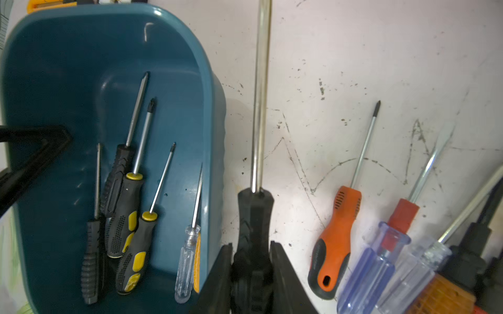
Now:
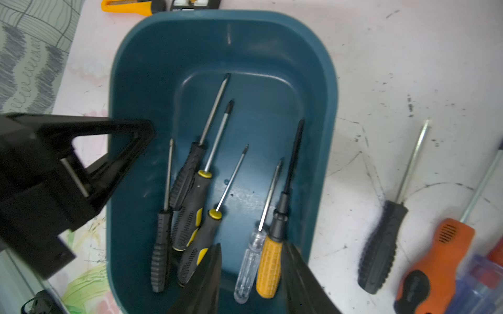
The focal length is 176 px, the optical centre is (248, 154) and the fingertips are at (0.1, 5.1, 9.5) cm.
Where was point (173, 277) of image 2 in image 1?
[109, 286]
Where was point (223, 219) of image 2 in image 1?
[161, 220]
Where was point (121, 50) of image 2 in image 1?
[6, 52]
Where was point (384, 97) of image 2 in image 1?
[300, 83]
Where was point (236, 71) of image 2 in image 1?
[155, 69]
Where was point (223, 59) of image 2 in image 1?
[139, 57]
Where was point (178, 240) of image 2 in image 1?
[111, 247]
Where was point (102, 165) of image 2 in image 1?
[2, 177]
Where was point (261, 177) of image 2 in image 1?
[191, 174]
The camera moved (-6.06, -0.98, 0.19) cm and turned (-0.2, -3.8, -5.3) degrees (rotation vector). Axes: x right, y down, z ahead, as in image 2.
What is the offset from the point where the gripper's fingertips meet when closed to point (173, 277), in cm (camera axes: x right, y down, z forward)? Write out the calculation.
Same point in image 1: (109, 286)
Lens distortion: small
Corrected for the turn = (109, 286) rotated by (0.2, 3.8, 5.3) degrees = (117, 266)
Shift in x = 117 − 173 = -56 px
Pixels from centre = 117 − 248 = -131 px
Depth = (focal length × move right − pixels from centre × move ahead) ÷ shift = (176 × (-6.06) − (-131) × 0.19) ÷ (-56) = (-1066.56 − (-24.89)) ÷ (-56) = -1041.67 ÷ (-56) = 18.6 cm
Right of the camera ≈ -8.0 cm
Down from the camera ≈ 12.1 cm
Offset = (right, down, depth) − fingertips = (-8.0, 12.1, 18.6) − (0.1, 5.1, 9.5) = (-8.1, 7.0, 9.1) cm
Between the fingers? no
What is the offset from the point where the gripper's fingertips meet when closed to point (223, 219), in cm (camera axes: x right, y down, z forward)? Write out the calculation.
Same point in image 1: (161, 220)
Lens distortion: small
Corrected for the turn = (161, 220) rotated by (0.2, 3.8, 5.3) degrees = (170, 210)
Shift in x = 170 − 223 = -53 px
Pixels from centre = 170 − 248 = -78 px
Depth = (focal length × move right − pixels from centre × move ahead) ÷ shift = (176 × (-6.06) − (-78) × 0.19) ÷ (-53) = (-1066.56 − (-14.82)) ÷ (-53) = -1051.74 ÷ (-53) = 19.8 cm
Right of the camera ≈ -2.9 cm
Down from the camera ≈ 6.8 cm
Offset = (right, down, depth) − fingertips = (-2.9, 6.8, 19.8) − (0.1, 5.1, 9.5) = (-3.0, 1.7, 10.3) cm
Between the fingers? no
